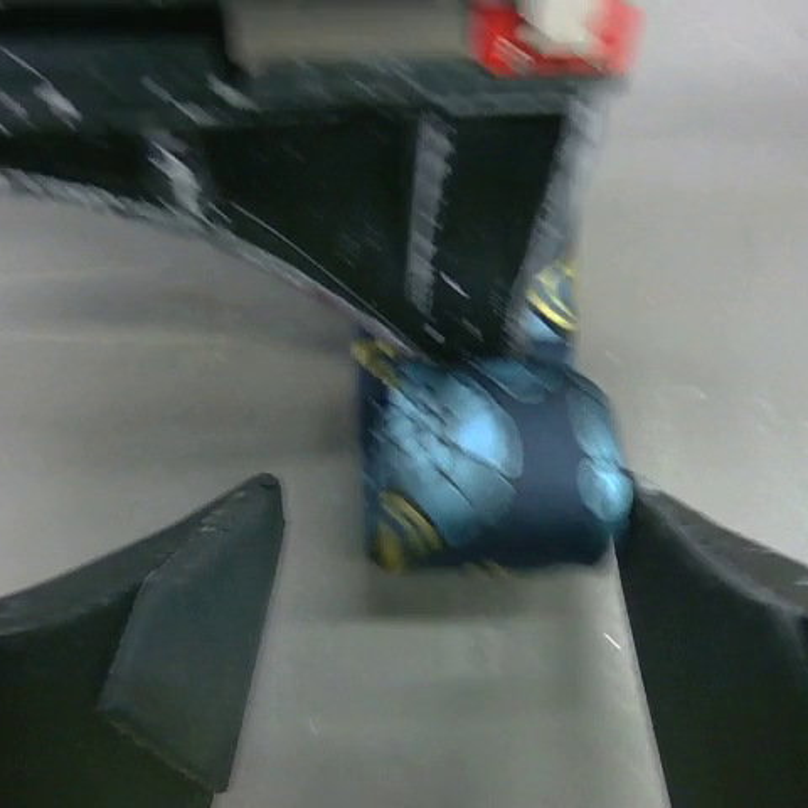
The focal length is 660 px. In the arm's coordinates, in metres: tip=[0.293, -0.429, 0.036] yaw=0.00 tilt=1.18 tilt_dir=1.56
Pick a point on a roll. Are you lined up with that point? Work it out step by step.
Roll: at (485, 457)
Spot straight below the gripper: (443, 489)
Error right in the picture ≈ 0.007 m
Error up in the picture ≈ 0.003 m
Picture right, in the arm's axes = (cos(yaw), sin(yaw)) = (cos(0.00), sin(0.00)) = (1.000, 0.000)
Picture up, in the arm's axes = (-sin(yaw), cos(yaw)) = (0.000, 1.000)
Move = error right × picture right + error up × picture up = 0.007 × (1.000, 0.000) + 0.003 × (0.000, 1.000) = (0.007, 0.003) m
New position = tip + move = (0.293, -0.429) + (0.007, 0.003) = (0.300, -0.426) m
Distance to move = √(0.007² + 0.003²) = 0.008 m
Lined up (within 0.02 m)? 0.008 < 0.02, so yes
